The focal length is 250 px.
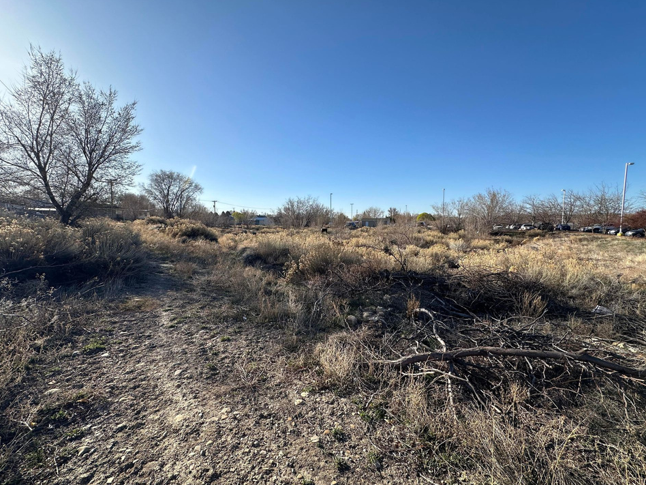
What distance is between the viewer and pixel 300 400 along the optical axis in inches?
91.7

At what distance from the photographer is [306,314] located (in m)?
4.13

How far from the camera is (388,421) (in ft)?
6.84

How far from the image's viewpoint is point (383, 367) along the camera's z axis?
2.70 metres

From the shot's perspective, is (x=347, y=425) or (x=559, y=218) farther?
(x=559, y=218)

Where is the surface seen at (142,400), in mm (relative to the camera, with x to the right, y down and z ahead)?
(-1624, 1425, 2262)

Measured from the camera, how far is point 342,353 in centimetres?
293

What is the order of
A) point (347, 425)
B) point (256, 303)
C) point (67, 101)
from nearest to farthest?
1. point (347, 425)
2. point (256, 303)
3. point (67, 101)

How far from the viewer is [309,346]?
10.8 ft

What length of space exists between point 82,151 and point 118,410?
1231cm

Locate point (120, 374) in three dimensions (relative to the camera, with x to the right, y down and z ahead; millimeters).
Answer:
(-2117, 1394, 2638)

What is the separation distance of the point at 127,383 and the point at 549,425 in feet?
12.1

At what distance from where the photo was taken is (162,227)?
18403 mm

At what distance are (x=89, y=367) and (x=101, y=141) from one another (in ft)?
37.9

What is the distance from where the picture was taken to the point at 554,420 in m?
1.91

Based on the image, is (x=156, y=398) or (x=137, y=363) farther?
(x=137, y=363)

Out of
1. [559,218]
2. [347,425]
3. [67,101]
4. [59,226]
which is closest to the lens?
[347,425]

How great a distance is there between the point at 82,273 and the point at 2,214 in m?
5.83

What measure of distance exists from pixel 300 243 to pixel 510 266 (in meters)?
6.21

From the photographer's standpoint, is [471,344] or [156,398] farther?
[471,344]

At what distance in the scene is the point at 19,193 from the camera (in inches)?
360

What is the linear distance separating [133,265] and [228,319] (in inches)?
166

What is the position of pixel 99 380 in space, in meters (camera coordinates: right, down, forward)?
(-2.25, 1.39, 2.52)
